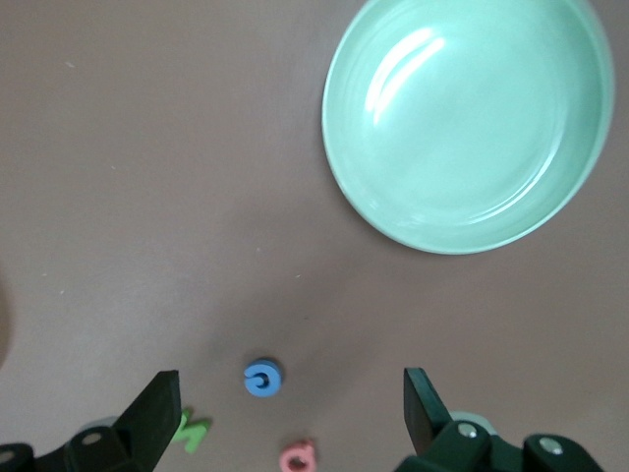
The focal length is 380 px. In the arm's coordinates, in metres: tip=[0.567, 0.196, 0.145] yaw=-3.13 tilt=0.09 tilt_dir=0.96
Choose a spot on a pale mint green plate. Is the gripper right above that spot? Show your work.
Pale mint green plate: pixel (468, 108)
Spot straight below the gripper: (311, 275)
Gap right in the image ≈ 0.119 m
Gap up in the image ≈ 0.130 m
Image right, in the arm's axes = (cos(yaw), sin(yaw)) = (cos(-3.13), sin(-3.13)) = (-1.000, -0.012)
Image up, in the arm's axes = (-sin(yaw), cos(yaw)) = (0.012, -1.000)
Move = gap right × image right + gap up × image up = 0.119 × (-1.000, -0.012) + 0.130 × (0.012, -1.000) = (-0.117, -0.131) m
New position = tip + move = (0.567, 0.196) + (-0.117, -0.131) = (0.450, 0.065) m
Distance to move = √((-0.117)² + (-0.131)²) = 0.176 m
Lined up (within 0.02 m)? 0.176 ≥ 0.02, so no
